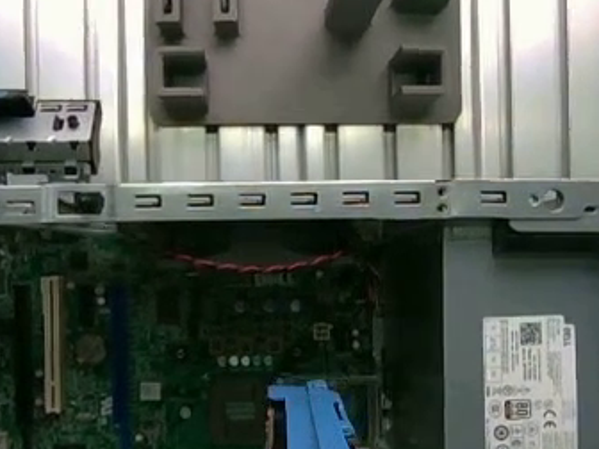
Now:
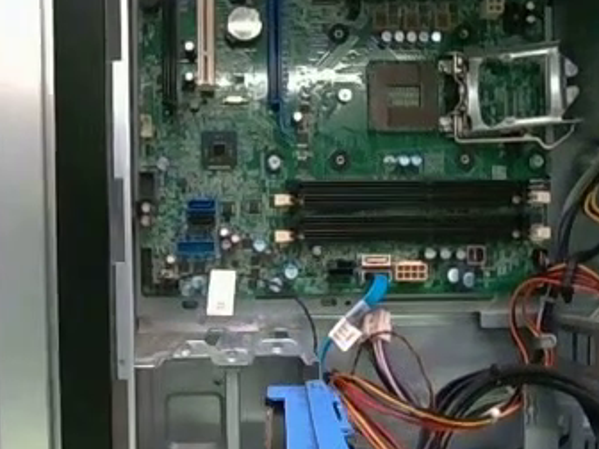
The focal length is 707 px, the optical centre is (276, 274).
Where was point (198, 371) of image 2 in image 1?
out of view
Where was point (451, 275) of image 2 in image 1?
out of view
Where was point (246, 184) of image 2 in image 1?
out of view
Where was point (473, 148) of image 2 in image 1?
out of view
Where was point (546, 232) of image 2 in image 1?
out of view
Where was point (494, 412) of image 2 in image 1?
out of view
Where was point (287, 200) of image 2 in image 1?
out of view
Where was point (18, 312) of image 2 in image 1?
out of view
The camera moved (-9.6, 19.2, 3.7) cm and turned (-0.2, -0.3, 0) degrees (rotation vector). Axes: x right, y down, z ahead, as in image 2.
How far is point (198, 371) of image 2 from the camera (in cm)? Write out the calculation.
Match in image 1: out of view, so can't triangulate
Depth ≈ 43.3 cm
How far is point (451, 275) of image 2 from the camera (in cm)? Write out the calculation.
Match in image 1: out of view, so can't triangulate
Depth ≈ 41.3 cm
